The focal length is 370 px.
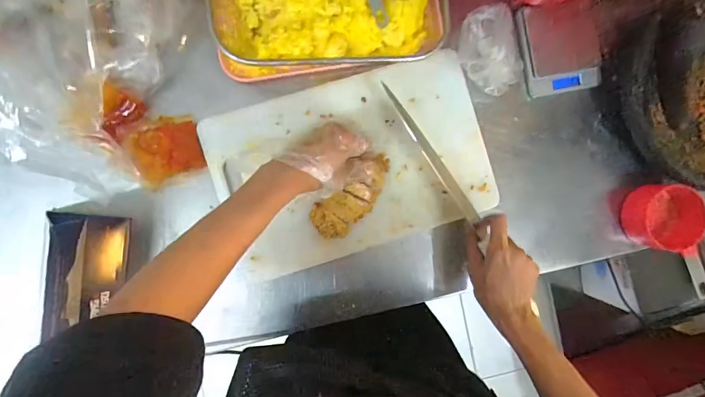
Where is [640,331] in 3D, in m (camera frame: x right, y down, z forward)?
(0.910, 0.420, 1.169)

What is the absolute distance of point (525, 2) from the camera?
0.512 metres

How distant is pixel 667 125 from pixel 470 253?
0.311 meters

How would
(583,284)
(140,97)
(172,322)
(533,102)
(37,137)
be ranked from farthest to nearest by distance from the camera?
(583,284) > (533,102) > (140,97) > (37,137) > (172,322)

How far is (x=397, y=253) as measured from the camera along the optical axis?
51.8 cm

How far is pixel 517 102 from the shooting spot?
0.548 metres

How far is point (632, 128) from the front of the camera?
0.515m

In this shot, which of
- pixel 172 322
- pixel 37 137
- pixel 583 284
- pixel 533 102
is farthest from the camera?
pixel 583 284

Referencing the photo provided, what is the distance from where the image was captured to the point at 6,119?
0.360m

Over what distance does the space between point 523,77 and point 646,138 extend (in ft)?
0.606

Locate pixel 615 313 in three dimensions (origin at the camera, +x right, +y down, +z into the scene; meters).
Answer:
(0.869, 0.378, 1.224)

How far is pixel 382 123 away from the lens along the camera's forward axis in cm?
50.9

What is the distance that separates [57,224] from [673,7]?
77.8 centimetres

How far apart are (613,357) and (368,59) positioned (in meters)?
1.357

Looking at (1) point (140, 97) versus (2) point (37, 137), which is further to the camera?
(1) point (140, 97)

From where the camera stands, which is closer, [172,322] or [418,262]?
[172,322]

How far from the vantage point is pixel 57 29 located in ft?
1.264

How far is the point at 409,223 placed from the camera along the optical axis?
1.691 ft

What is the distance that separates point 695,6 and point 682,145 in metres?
0.174

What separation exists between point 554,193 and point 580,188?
0.037m

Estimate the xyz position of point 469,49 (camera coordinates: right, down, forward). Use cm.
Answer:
(16.1, -20.5, 51.1)

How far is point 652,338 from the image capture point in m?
1.145

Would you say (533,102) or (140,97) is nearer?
(140,97)
